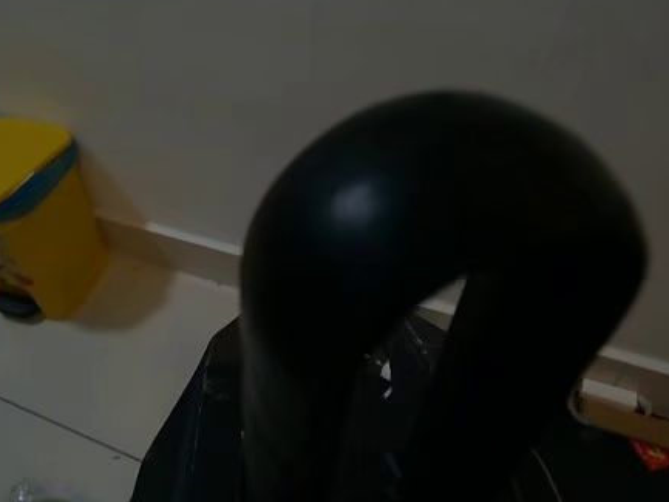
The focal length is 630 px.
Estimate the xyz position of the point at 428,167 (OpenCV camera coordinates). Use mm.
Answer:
(9, -8, 59)

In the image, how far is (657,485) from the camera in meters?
0.89

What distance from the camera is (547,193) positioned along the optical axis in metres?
0.06

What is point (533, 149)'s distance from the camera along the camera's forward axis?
2.47 inches

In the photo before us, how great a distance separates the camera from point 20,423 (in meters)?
0.97

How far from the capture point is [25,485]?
88.3cm

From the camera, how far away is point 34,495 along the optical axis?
88.9cm

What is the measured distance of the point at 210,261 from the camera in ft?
3.70

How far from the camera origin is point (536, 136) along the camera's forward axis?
0.226 feet

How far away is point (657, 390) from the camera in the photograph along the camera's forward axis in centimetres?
92.7

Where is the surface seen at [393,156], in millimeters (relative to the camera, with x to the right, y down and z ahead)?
(5, -9, 60)
